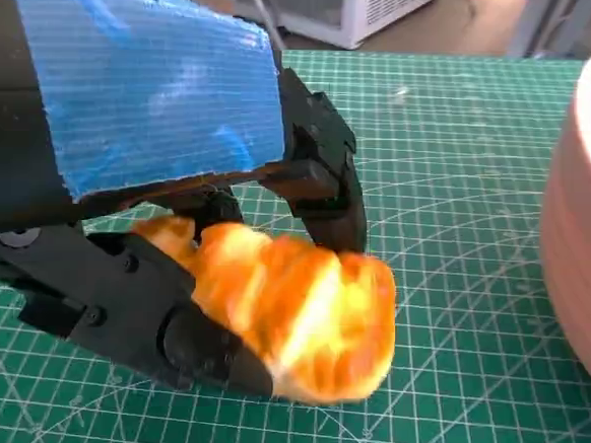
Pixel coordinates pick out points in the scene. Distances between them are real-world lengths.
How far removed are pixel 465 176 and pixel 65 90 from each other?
21.9 cm

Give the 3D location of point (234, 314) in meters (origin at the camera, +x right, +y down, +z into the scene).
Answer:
(-0.019, 0.029, 0.125)

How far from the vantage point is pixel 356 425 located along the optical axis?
0.149 m

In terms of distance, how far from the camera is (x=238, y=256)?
13.7cm

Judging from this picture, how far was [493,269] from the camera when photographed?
0.193 metres

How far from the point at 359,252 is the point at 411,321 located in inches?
1.88

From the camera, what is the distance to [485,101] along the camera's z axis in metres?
0.276

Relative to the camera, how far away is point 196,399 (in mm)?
155

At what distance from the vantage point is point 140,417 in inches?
5.93

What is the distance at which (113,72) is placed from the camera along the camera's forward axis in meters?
0.059

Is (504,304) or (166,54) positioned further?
(504,304)

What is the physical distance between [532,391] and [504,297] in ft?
0.137

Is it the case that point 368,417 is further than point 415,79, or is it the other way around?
point 415,79

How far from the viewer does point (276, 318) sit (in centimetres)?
12.5

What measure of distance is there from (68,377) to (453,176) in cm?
21.8

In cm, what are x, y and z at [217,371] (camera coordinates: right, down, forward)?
(-2.1, 4.0, 10.4)

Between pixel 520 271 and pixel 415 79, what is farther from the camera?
pixel 415 79

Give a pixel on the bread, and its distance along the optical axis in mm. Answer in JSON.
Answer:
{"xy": [305, 309], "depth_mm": 126}
